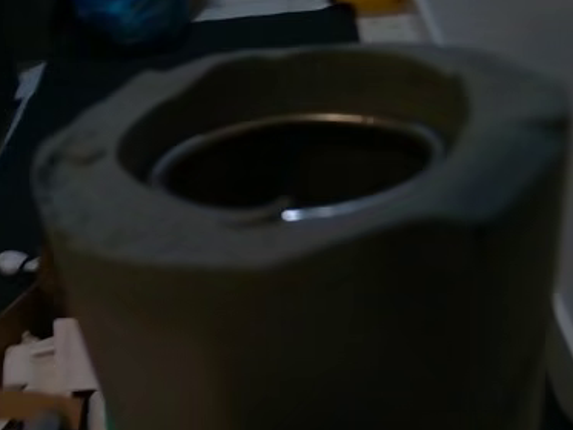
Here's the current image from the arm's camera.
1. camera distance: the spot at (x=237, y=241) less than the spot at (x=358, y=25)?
yes
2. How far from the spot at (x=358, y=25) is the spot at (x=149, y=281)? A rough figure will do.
roughly 169 cm
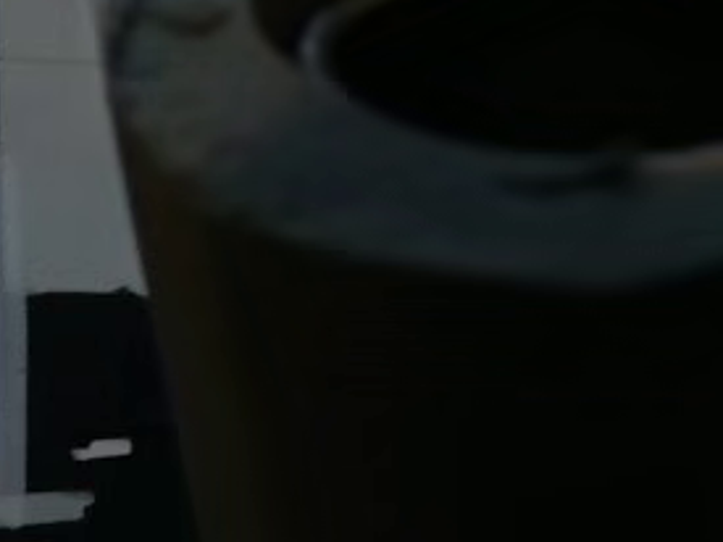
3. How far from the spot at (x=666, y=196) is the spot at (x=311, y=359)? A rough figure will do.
roughly 3 cm
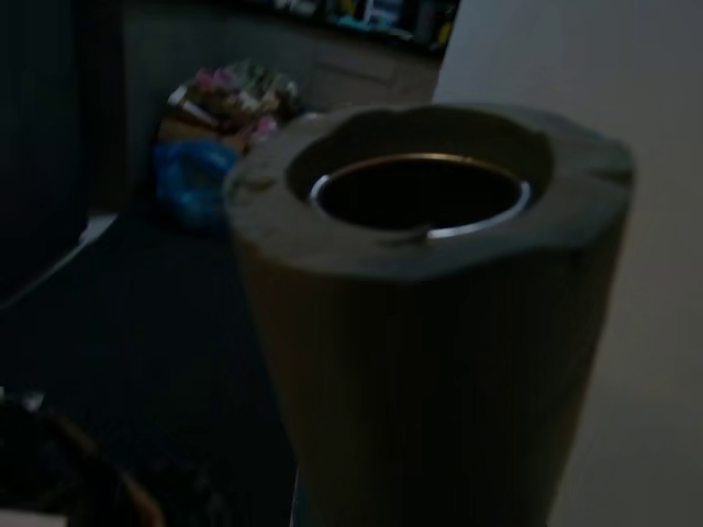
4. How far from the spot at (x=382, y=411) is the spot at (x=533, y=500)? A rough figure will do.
roughly 4 cm
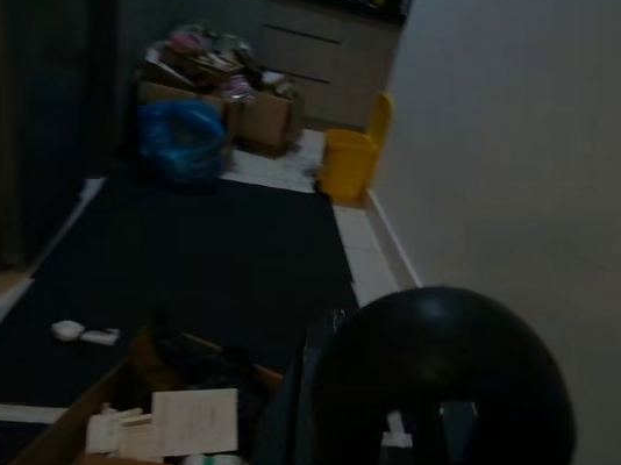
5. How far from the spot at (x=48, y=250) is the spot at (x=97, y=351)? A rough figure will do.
roughly 40 cm
